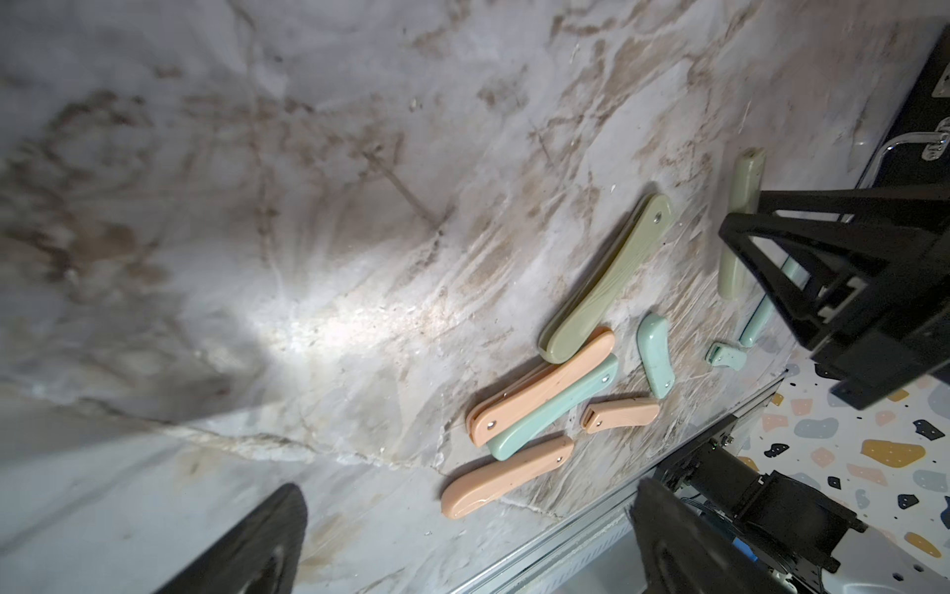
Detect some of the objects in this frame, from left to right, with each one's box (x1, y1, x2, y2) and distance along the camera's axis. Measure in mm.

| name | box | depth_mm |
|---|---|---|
| orange plastic handle | [441, 436, 574, 519] | 180 |
| mint green plastic handle | [488, 353, 619, 461] | 179 |
| orange plastic handle | [581, 398, 660, 434] | 229 |
| curved mint plastic piece | [637, 312, 675, 399] | 219 |

